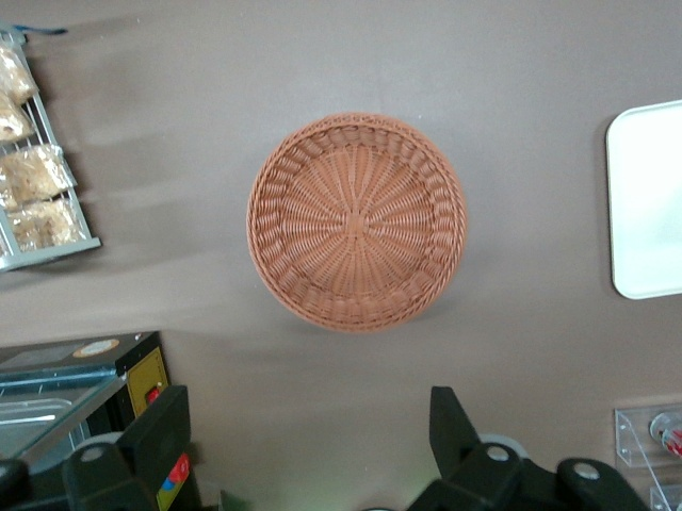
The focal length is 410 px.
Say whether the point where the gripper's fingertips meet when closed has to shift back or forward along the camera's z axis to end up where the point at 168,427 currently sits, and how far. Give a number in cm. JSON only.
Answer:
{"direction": "back", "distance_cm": 3.2}

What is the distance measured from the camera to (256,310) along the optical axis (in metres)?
0.641

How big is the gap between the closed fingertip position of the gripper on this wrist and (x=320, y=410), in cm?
54.1

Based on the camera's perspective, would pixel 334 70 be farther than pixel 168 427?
Yes

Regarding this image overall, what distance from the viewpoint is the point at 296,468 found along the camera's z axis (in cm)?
69.3

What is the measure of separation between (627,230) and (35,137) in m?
0.853

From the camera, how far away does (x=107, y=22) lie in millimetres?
572

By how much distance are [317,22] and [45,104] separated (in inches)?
16.19

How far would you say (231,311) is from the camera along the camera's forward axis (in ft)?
2.113

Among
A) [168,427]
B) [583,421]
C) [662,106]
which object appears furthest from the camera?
[583,421]

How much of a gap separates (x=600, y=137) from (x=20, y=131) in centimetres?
79.0

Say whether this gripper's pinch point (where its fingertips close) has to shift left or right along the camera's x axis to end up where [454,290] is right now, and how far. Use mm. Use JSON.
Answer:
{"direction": "right", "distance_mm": 177}

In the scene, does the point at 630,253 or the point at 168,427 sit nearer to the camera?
the point at 168,427

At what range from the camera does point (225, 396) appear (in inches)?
26.54

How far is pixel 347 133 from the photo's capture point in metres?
0.545

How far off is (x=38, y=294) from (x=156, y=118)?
13.55 inches

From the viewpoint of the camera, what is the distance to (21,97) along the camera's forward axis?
21.92 inches

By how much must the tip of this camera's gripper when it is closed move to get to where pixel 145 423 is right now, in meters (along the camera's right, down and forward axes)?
(-0.046, -0.005, -0.042)

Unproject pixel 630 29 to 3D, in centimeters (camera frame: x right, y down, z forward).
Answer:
(37.2, -30.2, 53.6)

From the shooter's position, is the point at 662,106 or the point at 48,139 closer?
the point at 662,106

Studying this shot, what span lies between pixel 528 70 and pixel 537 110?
0.175 ft

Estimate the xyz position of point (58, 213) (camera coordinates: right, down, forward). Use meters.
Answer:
(-0.406, -0.068, 0.583)

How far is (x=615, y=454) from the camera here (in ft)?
2.137

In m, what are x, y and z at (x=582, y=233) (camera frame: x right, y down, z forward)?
(0.342, -0.039, 0.590)

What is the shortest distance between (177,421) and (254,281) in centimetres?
50.0

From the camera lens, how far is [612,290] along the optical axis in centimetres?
60.3

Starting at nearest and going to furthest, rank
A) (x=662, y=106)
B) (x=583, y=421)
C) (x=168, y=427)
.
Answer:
(x=168, y=427), (x=662, y=106), (x=583, y=421)
